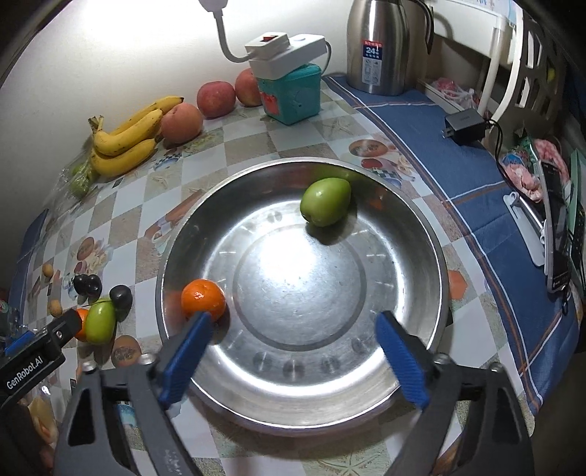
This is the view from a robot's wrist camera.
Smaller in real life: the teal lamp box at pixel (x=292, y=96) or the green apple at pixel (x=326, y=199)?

The green apple.

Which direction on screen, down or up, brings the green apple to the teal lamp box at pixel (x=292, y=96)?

Up.

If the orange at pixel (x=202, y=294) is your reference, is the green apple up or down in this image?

Up.

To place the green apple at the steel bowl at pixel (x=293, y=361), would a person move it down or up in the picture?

Down.

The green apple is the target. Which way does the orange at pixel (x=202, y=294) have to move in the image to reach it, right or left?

Right.

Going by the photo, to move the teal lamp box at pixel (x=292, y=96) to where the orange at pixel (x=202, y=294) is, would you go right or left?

Left.

